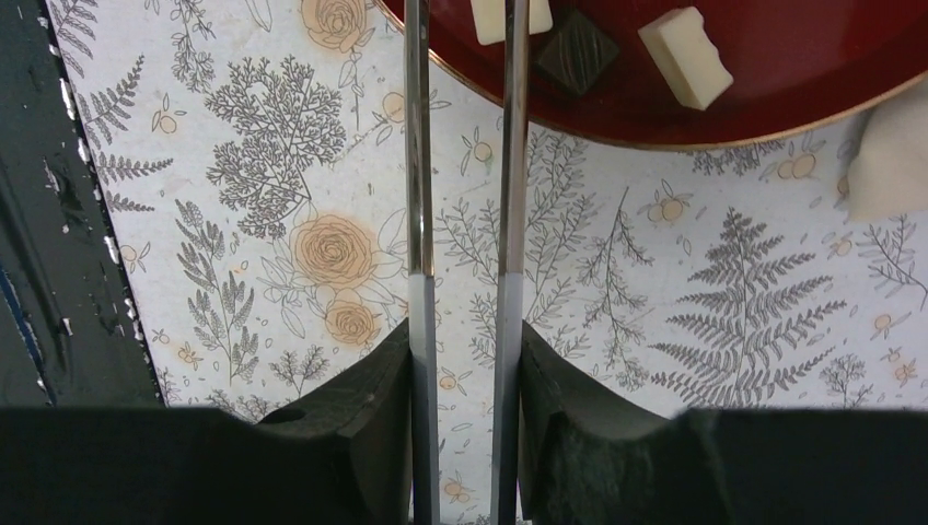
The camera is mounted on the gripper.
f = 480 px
Operator: For alignment with the cream-white chocolate at column 681, row 48, would you move the gripper left or right?
A. left B. right
Robot: B.
Operator: Estimate the camera's range to the cream-white chocolate at column 681, row 48.
A. 530mm B. 171mm C. 301mm D. 97mm
Robot: B.
